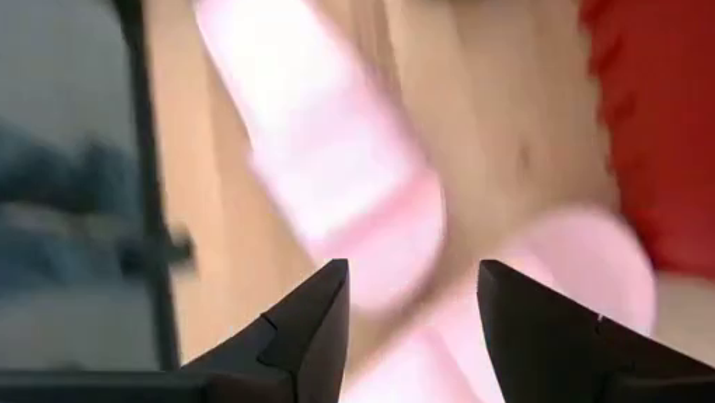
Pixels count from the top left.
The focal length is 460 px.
Query: Judge whether the surface at (x=686, y=104) lies more than 50 cm away from the camera.
Result: no
Query: Could you estimate how far the surface at (x=492, y=176) is from the camera, in cm?
Result: 29.4
Query: Which has the larger depth value, the surface at (x=502, y=273) or the pink slides at (x=327, y=155)?
Result: pink slides at (x=327, y=155)
Query: What's the z-distance of the surface at (x=317, y=197) from the camera, in cm?
Result: 26.4
